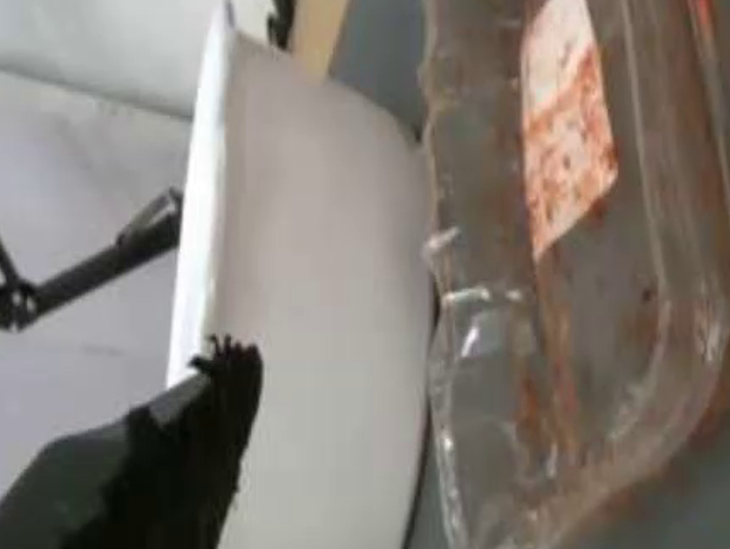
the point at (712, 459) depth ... 17 cm
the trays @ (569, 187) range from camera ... 21 cm
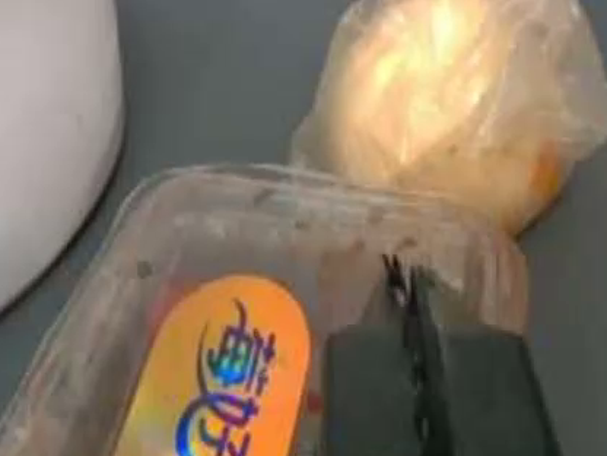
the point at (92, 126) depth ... 26 cm
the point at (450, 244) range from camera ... 20 cm
